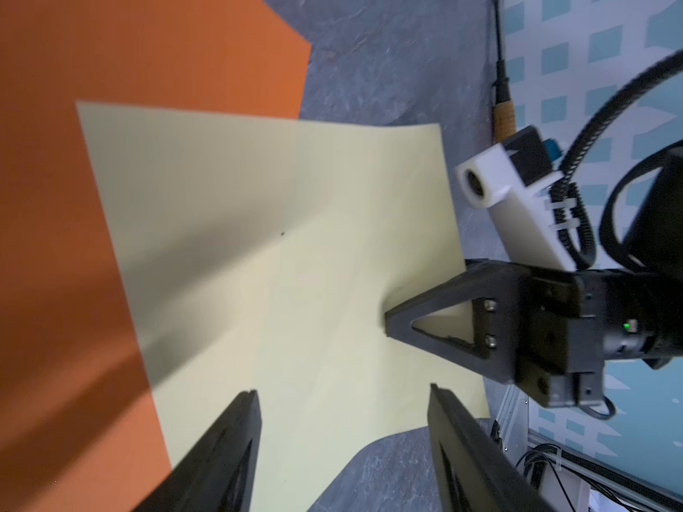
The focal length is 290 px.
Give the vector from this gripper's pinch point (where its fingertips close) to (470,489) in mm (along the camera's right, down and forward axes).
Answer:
(32, 5, -26)

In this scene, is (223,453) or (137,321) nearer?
(223,453)

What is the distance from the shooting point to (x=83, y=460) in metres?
0.087

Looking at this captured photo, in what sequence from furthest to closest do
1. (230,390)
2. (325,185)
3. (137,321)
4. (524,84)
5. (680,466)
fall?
(680,466), (524,84), (325,185), (230,390), (137,321)

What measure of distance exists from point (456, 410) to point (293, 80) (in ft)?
0.448

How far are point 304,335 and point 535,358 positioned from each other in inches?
5.45

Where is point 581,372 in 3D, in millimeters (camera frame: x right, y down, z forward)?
(129, 59, 156)

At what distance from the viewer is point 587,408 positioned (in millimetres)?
165

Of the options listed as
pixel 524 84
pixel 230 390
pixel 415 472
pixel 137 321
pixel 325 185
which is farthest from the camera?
pixel 524 84

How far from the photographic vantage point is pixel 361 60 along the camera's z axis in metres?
0.161

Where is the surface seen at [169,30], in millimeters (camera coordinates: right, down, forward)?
(-56, -69, 92)

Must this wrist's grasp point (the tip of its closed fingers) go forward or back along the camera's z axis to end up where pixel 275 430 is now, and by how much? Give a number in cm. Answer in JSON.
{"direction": "forward", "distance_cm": 4.3}

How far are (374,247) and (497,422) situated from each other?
43.5cm

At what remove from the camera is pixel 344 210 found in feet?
0.527

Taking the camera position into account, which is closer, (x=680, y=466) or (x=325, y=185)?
(x=325, y=185)

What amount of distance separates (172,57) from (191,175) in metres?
0.036

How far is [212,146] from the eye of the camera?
10.5cm

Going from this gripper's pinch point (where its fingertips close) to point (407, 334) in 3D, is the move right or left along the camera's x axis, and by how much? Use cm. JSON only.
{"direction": "right", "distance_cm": 4.4}

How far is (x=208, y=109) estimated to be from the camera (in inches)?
4.06

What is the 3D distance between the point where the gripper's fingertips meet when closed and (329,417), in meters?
0.081

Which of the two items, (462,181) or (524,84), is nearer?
(462,181)

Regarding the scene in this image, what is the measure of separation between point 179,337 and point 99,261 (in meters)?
0.035

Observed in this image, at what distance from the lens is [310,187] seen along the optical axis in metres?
0.141

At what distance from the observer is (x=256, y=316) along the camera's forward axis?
12.6 cm

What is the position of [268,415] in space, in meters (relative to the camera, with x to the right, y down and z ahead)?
(-0.034, 0.070, 0.136)

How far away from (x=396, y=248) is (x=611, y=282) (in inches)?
4.89

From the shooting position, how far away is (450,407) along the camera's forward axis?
0.279 feet
